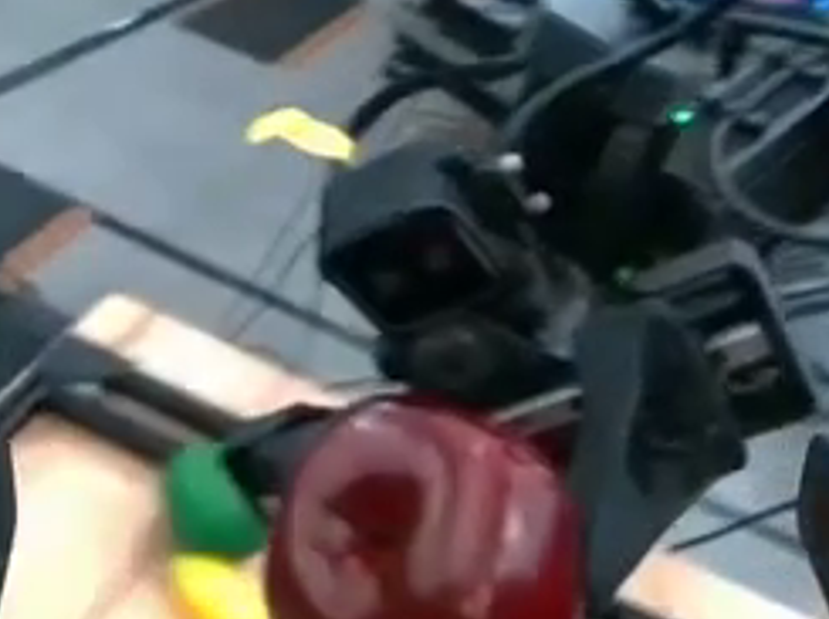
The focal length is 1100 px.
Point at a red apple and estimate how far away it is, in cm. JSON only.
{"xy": [424, 529], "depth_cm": 23.3}
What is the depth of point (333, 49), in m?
4.343
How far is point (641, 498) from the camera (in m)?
0.278
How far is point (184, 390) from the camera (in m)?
0.829
